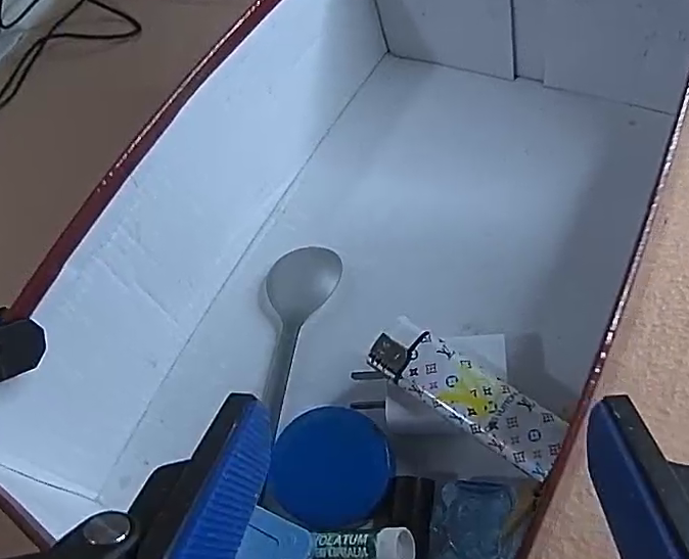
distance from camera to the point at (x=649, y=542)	0.08 m
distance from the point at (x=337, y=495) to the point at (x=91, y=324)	0.12 m
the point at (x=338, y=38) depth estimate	0.32 m
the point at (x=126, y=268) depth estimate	0.25 m
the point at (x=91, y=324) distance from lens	0.24 m
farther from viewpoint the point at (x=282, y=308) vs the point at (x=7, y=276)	the point at (x=7, y=276)
